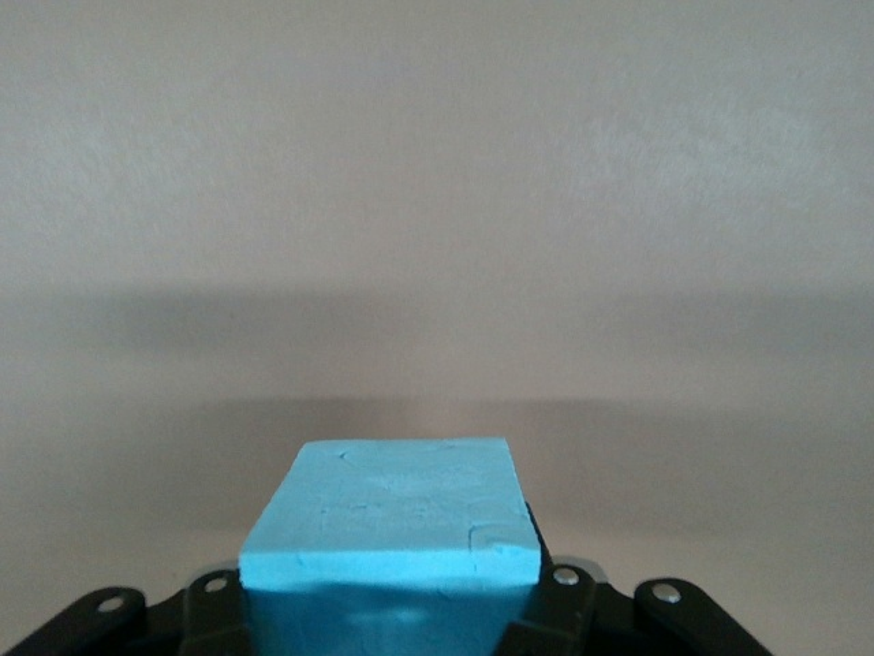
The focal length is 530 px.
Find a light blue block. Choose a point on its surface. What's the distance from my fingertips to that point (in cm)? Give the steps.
Where the fingertips would meet: at (405, 522), depth: about 16.4 cm
Light blue block: at (396, 547), depth: about 10.7 cm
Ahead = object depth - fingertip depth = 10.7 - 16.4 = -5.7 cm
Right of the fingertips: about 0.2 cm
Down from the fingertips: about -1.6 cm
Straight-line distance = sqrt(ahead^2 + right^2 + down^2) = sqrt((-5.7)^2 + 0.2^2 + (-1.6)^2) = 5.9 cm
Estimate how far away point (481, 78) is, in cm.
23.5
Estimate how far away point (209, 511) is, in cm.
27.6
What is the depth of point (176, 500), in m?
0.276
